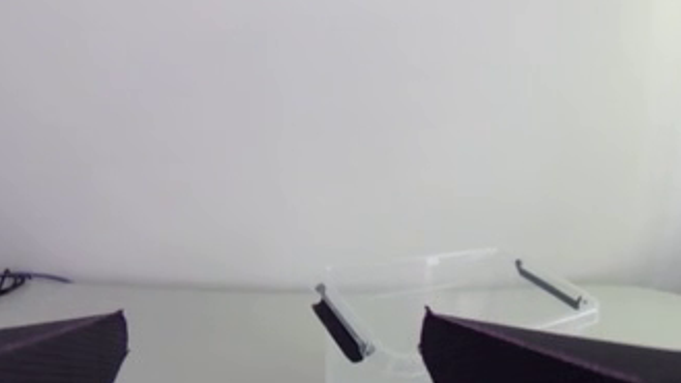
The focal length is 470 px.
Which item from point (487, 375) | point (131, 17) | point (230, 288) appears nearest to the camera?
point (487, 375)

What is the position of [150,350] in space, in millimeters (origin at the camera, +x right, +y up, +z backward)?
(-261, -224, -590)

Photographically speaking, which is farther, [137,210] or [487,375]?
[137,210]

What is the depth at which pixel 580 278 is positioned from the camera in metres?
0.948

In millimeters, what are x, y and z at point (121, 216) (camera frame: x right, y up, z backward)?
(-375, -42, -742)

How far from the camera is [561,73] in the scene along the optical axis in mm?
818

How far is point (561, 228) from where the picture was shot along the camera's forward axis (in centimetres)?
90.2

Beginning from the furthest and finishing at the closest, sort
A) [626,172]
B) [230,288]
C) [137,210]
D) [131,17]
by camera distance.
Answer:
[626,172]
[230,288]
[137,210]
[131,17]

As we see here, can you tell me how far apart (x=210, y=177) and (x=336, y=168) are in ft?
0.693

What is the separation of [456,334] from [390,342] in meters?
0.482

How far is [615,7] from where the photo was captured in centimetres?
80.5

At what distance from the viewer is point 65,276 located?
74.9cm

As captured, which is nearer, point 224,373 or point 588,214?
point 224,373

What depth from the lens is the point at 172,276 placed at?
78.5cm

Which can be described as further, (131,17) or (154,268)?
(154,268)

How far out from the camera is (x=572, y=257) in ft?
3.043

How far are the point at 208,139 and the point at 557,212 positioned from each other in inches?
27.19

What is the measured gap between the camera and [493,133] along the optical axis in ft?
2.696

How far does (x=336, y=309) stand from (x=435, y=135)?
45.5 cm

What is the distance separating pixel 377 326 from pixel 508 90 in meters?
0.508

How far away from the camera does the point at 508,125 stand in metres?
0.823

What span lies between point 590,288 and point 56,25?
1.159 metres

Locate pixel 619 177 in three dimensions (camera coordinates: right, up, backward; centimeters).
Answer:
(61.8, 3.5, -90.2)
